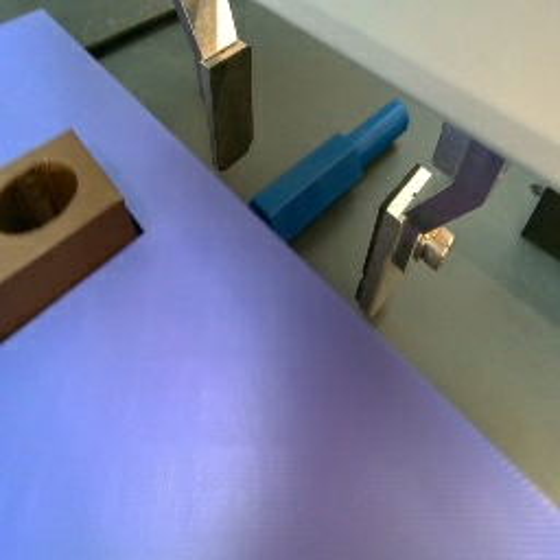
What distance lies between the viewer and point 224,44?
14.5 centimetres

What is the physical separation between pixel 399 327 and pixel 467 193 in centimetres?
5.5

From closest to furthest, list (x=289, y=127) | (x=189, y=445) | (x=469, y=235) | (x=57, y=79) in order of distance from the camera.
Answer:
1. (x=189, y=445)
2. (x=57, y=79)
3. (x=469, y=235)
4. (x=289, y=127)

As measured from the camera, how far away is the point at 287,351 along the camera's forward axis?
0.070 metres

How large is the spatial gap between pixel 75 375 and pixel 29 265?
2.0 cm

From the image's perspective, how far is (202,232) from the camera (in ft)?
0.284

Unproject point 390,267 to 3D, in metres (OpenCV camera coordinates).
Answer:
(0.041, -0.004, 0.119)

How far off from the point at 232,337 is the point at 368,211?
116mm

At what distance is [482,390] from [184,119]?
0.188 m

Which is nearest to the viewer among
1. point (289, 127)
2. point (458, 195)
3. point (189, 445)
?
point (189, 445)

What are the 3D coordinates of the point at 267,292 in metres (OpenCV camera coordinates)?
(-0.001, 0.002, 0.077)

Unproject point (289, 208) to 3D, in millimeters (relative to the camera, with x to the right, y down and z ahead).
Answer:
(7, -23, 144)

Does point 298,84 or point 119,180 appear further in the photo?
point 298,84

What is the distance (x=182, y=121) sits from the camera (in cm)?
20.9

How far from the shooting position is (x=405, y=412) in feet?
0.208

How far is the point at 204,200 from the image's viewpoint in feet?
0.303

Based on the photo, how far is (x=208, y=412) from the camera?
64 mm

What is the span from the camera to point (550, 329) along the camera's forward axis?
13.4 centimetres

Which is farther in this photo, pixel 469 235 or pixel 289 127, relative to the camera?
pixel 289 127

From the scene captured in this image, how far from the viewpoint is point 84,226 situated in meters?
0.075

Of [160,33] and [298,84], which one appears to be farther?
[160,33]

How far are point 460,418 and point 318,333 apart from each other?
0.029 m

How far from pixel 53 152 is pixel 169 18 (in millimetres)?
240
